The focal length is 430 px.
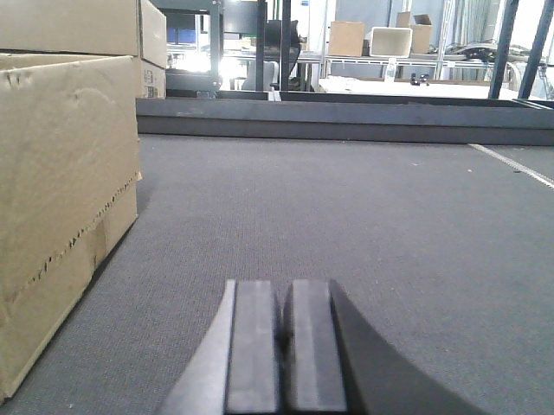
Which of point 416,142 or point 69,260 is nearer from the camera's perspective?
point 69,260

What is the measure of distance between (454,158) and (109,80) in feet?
2.209

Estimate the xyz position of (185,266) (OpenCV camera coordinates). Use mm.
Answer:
(-94, 76, 443)

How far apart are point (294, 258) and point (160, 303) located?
15.1cm

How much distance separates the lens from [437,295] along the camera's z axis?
1.347 feet

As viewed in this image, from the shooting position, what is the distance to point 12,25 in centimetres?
87.1

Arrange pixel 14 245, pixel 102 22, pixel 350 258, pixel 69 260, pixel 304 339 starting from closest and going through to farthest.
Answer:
pixel 304 339 → pixel 14 245 → pixel 69 260 → pixel 350 258 → pixel 102 22

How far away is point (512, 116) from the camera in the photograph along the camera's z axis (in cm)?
96.7

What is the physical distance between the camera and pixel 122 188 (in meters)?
0.471

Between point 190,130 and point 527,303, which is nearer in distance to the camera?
point 527,303

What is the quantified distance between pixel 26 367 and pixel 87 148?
175 millimetres

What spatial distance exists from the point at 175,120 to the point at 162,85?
0.671 feet

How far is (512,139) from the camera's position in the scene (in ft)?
3.244

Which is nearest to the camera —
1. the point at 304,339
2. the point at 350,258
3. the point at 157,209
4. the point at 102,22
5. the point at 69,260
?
the point at 304,339

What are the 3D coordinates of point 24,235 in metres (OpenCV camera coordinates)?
(-0.162, 0.027, 0.278)

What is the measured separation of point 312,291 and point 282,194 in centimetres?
54.0

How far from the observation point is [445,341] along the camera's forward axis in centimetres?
35.1

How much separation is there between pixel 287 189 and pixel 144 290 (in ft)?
1.027

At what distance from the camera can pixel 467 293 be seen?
415 millimetres

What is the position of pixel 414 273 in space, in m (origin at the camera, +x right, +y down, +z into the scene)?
(0.142, 0.083, 0.446)

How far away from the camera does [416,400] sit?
68 mm

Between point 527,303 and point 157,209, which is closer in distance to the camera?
point 527,303

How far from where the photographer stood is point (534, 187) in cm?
71.2
